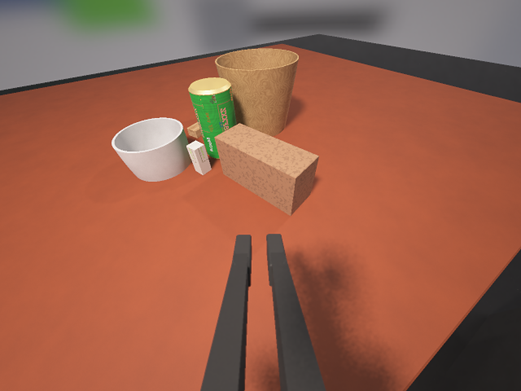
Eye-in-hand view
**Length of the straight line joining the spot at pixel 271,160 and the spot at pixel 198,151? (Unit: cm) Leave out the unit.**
13.4

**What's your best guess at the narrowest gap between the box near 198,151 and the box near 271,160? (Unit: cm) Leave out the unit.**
2.7

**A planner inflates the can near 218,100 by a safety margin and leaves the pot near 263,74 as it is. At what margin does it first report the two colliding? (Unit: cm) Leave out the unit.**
1.5

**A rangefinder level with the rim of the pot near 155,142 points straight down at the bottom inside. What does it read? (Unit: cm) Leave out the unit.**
5.8

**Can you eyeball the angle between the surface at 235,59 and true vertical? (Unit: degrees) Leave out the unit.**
7

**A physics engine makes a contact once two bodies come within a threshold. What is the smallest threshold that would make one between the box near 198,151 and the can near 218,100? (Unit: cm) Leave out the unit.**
2.2

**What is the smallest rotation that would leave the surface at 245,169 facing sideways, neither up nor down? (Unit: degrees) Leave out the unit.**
0

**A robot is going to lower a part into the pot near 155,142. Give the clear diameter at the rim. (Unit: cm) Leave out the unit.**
10.5

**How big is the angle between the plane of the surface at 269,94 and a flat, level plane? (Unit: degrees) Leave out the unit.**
83

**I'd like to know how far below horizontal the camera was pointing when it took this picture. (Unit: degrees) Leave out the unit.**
48

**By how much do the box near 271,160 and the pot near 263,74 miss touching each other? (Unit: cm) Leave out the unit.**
6.5

